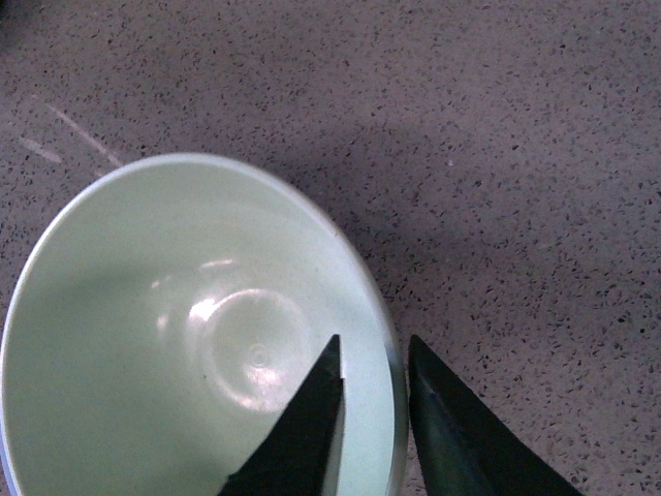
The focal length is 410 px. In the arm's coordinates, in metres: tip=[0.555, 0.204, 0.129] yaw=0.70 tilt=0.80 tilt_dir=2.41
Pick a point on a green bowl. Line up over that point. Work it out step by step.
Green bowl: at (176, 331)
Spot straight below the gripper: (373, 354)
Gap right in the image ≈ -0.079 m
Gap up in the image ≈ 0.007 m
Image right, in the arm's axes = (cos(yaw), sin(yaw)) = (cos(0.70), sin(0.70)) = (0.765, 0.644)
Image up, in the arm's axes = (-sin(yaw), cos(yaw)) = (-0.644, 0.765)
Move = gap right × image right + gap up × image up = -0.079 × (0.765, 0.644) + 0.007 × (-0.644, 0.765) = (-0.065, -0.046) m
Target = tip + move = (0.555, 0.204) + (-0.065, -0.046) = (0.490, 0.158) m
Distance to move = √((-0.065)² + (-0.046)²) = 0.080 m
Lined up already (within 0.02 m)? 0.080 ≥ 0.02, so no
